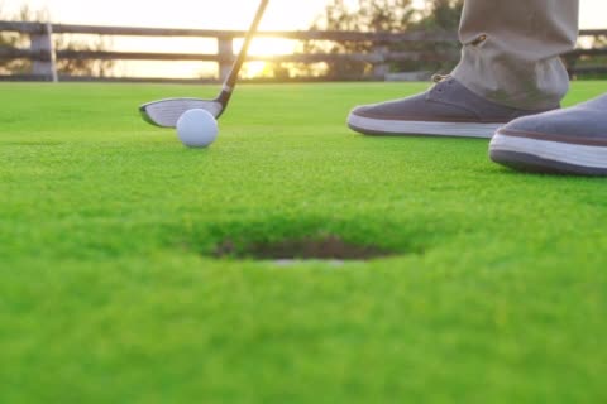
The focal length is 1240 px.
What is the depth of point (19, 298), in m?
0.69
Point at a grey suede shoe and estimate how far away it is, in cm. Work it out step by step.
Location: (434, 114)
Opposite edges: (348, 119), (540, 111)
Size in pixels = sqrt((540 - 348)**2 + (119 - 111)**2) = 192 px
Real size ~ 20.2 cm
Distance = focal length * real size / size in pixels = 1240 * 20.2 / 192 = 130.5 cm
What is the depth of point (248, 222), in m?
0.80
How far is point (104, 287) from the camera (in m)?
0.70
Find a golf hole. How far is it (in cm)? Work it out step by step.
Location: (300, 250)
Opposite edges: (213, 250), (396, 253)
Size in pixels = sqrt((396 - 213)**2 + (253 - 250)**2) = 183 px
Real size ~ 11.5 cm
Distance = focal length * real size / size in pixels = 1240 * 11.5 / 183 = 77.9 cm
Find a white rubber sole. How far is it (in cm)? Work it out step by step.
Location: (421, 128)
Opposite edges: (348, 124), (503, 125)
Size in pixels = sqrt((503 - 348)**2 + (125 - 124)**2) = 155 px
Real size ~ 16.5 cm
Distance = focal length * real size / size in pixels = 1240 * 16.5 / 155 = 132.0 cm
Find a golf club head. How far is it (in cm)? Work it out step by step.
Location: (176, 110)
Opposite edges: (142, 114), (223, 105)
Size in pixels = sqrt((223 - 142)**2 + (114 - 105)**2) = 81 px
Real size ~ 8.5 cm
Distance = focal length * real size / size in pixels = 1240 * 8.5 / 81 = 130.1 cm
